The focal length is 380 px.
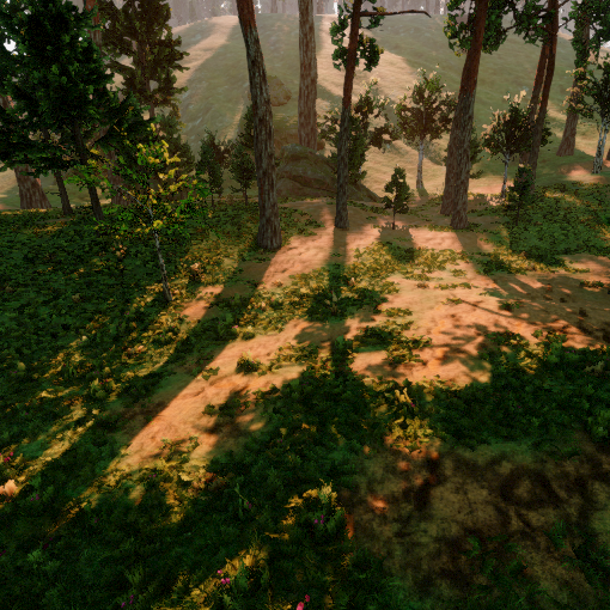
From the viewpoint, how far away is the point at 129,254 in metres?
17.2

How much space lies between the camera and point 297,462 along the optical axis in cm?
641

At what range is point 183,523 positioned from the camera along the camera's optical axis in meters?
5.53

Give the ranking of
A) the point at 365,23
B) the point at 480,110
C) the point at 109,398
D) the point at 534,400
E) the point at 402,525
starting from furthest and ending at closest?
the point at 365,23 → the point at 480,110 → the point at 109,398 → the point at 534,400 → the point at 402,525

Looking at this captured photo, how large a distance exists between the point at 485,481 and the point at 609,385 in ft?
13.2

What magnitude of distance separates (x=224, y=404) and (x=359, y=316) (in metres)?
6.06

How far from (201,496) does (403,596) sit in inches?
126

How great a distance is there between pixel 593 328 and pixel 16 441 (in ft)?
47.3

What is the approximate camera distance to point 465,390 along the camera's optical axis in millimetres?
7779

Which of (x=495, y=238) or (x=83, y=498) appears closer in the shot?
(x=83, y=498)

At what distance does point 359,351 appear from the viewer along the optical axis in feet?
34.0

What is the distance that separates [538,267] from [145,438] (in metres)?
18.8

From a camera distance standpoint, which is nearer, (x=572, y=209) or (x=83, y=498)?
(x=83, y=498)

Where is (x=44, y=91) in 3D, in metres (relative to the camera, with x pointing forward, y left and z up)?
(14.68, 9.35, 7.63)

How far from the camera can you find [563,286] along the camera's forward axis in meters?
15.8

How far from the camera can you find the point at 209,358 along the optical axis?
10893 millimetres

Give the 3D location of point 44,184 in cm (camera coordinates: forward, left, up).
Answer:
(4446, 2881, 1317)

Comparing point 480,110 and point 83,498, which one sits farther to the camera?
point 480,110

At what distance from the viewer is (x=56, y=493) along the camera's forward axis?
6299mm

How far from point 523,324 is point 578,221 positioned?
1828 cm

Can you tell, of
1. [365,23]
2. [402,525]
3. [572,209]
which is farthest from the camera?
[365,23]

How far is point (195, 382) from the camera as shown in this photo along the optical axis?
9641 mm

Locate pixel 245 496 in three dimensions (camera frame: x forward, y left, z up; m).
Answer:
(5.86, 0.93, -3.04)
